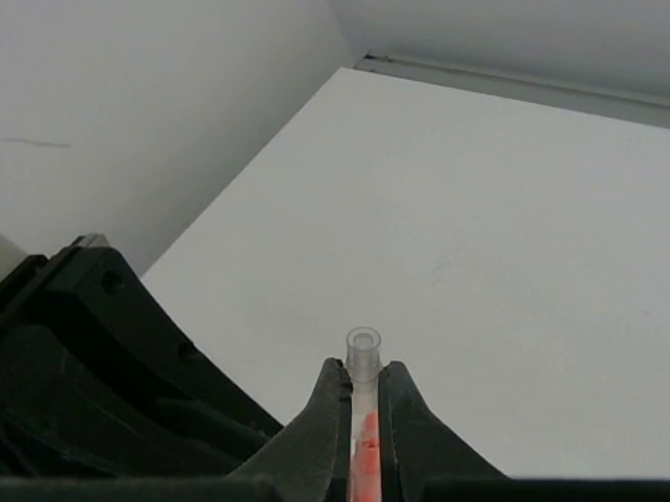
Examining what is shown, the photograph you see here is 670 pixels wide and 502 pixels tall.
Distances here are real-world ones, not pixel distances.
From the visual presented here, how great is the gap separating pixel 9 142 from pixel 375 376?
695 millimetres

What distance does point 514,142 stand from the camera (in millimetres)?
607

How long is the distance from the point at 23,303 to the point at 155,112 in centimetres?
67.1

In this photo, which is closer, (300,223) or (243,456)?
(243,456)

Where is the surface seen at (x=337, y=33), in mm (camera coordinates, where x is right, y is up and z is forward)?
(5, 332, 939)

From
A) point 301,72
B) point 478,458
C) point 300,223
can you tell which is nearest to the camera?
point 478,458

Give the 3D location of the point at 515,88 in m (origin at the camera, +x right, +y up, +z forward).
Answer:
(0.209, 0.188, 0.695)

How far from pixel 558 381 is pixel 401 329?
0.475 ft

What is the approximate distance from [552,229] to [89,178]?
1.825 ft

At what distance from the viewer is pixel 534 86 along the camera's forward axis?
682 mm

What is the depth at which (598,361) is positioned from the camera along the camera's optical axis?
0.43 metres

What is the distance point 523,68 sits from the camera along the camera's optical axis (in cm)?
71.3

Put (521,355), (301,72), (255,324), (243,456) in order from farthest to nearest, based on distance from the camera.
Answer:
(301,72) → (255,324) → (521,355) → (243,456)

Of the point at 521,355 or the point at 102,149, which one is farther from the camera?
the point at 102,149

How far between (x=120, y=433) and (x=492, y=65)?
2.276 feet

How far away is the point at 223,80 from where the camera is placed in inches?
33.18

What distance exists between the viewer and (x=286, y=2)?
2.839ft

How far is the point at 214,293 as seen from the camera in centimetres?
67.0

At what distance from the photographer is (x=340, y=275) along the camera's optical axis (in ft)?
1.97

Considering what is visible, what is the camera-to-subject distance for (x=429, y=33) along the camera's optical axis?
79.0 centimetres

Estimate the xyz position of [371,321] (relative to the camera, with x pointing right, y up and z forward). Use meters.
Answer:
(0.033, -0.065, 0.548)

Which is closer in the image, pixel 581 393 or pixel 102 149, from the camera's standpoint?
pixel 581 393

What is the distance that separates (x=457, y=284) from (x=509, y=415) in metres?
0.13
